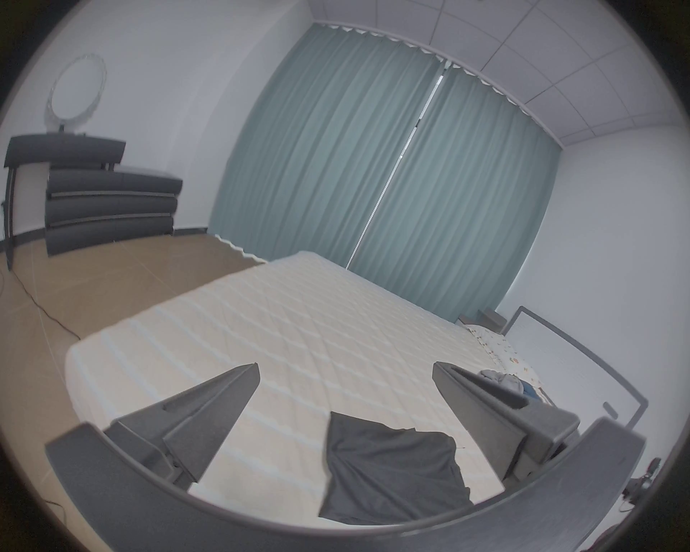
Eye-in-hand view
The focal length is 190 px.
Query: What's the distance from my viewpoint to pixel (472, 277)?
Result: 65.9 in
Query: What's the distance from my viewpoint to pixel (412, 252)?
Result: 66.2 in
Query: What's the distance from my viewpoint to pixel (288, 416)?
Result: 11.4 in
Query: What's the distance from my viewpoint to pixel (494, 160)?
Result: 52.6 in
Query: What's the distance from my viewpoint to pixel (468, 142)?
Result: 52.4 in
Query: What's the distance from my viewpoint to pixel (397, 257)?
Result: 67.2 in
